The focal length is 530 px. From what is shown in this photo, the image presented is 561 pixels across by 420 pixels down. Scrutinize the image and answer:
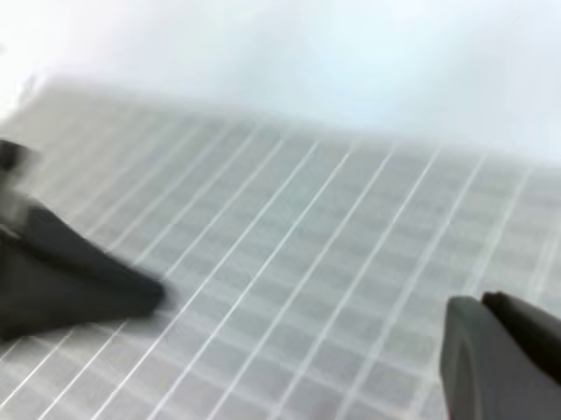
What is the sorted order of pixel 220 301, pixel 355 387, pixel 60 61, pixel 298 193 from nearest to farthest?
1. pixel 355 387
2. pixel 220 301
3. pixel 298 193
4. pixel 60 61

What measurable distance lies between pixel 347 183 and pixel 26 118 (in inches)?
20.71

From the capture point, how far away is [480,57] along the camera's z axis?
1.527 ft

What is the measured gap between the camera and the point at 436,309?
0.450 meters

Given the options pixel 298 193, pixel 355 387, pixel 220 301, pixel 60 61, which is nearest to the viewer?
pixel 355 387

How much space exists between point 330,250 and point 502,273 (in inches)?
6.02

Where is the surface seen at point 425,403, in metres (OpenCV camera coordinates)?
(0.113, 0.131, 0.395)

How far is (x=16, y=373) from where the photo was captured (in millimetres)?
476

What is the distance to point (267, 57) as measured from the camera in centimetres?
57.0

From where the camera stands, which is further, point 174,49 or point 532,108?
point 174,49

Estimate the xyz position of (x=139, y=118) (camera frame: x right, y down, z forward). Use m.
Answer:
(-0.187, -0.153, 0.763)

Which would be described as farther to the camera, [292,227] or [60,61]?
[60,61]

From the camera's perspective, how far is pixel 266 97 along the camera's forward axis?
61.1 cm

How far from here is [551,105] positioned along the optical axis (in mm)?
470

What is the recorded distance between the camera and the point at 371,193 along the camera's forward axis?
56.7cm

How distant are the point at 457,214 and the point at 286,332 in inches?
8.14

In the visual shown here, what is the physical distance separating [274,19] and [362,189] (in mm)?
195

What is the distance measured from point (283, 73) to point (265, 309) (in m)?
0.259

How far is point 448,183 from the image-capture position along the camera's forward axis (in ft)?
1.824

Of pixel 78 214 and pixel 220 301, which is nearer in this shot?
pixel 220 301

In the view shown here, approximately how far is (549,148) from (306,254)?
0.812 ft

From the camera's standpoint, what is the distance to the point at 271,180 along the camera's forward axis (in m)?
0.611

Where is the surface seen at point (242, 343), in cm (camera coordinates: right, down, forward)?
(-2.5, 10.2, 46.2)
